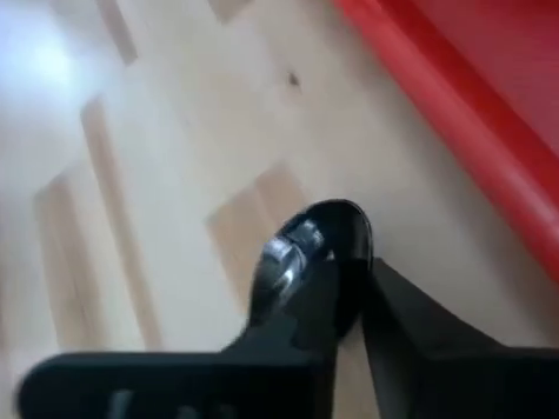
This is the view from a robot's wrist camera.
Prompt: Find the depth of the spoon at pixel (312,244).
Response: approx. 9.5 centimetres

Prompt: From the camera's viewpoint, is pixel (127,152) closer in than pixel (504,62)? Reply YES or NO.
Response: NO

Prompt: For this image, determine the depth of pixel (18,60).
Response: approx. 25.3 centimetres

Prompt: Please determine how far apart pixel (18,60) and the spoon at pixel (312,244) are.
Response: approx. 25.6 centimetres

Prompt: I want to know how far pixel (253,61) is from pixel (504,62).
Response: approx. 8.9 centimetres

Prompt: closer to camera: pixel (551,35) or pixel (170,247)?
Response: pixel (551,35)

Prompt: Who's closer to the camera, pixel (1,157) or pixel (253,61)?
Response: pixel (253,61)

